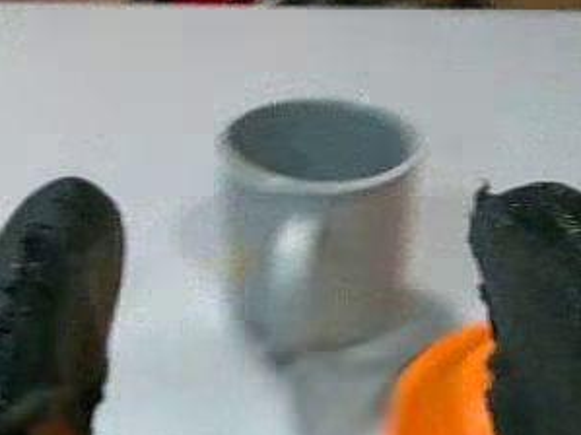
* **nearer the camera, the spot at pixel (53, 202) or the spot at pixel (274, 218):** The spot at pixel (53, 202).
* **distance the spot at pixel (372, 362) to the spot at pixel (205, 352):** 6.7 cm.
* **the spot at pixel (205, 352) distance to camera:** 32.5 cm.
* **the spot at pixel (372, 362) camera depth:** 32.2 cm.
